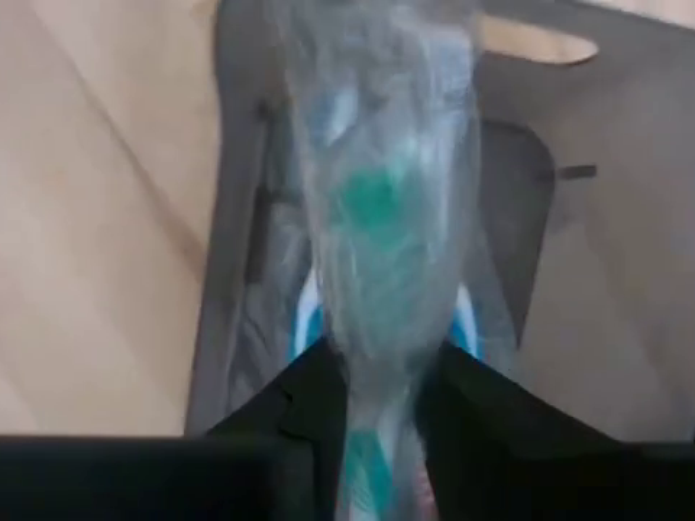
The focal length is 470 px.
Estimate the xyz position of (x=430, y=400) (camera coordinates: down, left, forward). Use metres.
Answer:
(0.025, -0.015, 0.085)

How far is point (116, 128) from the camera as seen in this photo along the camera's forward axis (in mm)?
174

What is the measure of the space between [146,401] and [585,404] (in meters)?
0.189

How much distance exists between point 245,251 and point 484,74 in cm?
11.8

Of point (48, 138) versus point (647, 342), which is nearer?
point (48, 138)

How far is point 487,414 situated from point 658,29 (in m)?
0.204

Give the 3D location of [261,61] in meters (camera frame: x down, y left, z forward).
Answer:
(-0.075, 0.033, 0.177)

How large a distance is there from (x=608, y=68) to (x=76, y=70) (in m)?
0.208

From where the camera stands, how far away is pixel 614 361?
208 mm

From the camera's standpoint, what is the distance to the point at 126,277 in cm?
18.1

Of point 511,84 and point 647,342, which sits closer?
point 511,84

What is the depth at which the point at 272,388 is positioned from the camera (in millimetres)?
73

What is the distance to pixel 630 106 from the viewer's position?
19.5 cm

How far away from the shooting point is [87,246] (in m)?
0.178

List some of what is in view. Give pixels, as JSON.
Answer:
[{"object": "clear-wrapped toothbrush", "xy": [382, 217]}]

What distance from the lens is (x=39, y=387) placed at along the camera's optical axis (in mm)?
182

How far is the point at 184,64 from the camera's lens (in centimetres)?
17.4

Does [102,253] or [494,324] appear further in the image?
[494,324]
